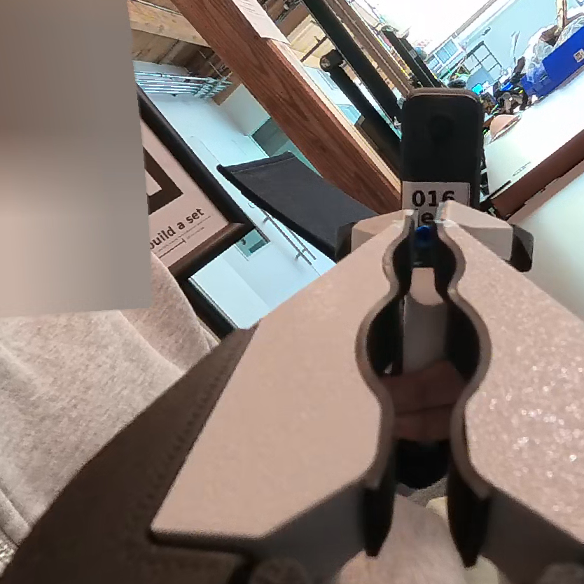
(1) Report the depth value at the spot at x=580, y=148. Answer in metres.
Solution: 0.695 metres.
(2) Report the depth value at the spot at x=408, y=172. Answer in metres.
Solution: 0.304 metres.
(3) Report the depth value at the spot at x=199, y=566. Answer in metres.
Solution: 0.066 metres.
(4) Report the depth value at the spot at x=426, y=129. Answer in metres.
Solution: 0.293 metres.
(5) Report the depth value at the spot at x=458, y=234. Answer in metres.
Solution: 0.117 metres.
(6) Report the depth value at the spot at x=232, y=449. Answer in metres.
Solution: 0.078 metres.
